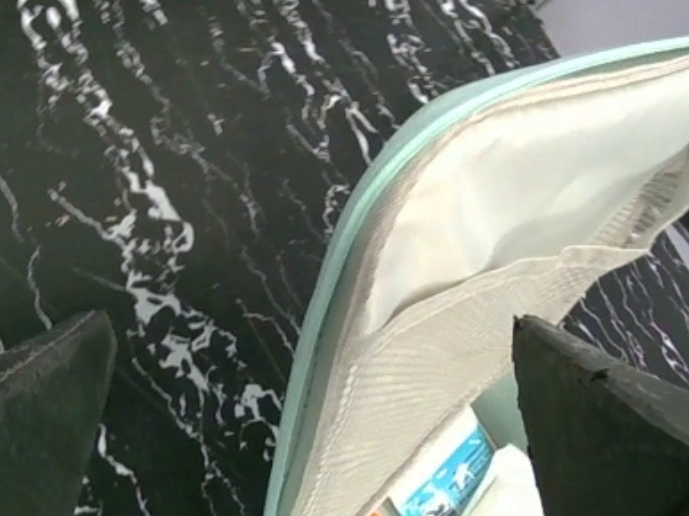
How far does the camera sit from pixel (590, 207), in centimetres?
26.1 cm.
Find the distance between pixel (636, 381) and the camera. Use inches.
4.2 in.
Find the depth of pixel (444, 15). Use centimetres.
72.0 cm.
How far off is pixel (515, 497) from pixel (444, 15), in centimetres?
48.9 cm.
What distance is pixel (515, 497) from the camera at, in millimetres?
446 mm.
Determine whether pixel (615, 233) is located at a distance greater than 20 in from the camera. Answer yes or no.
No.
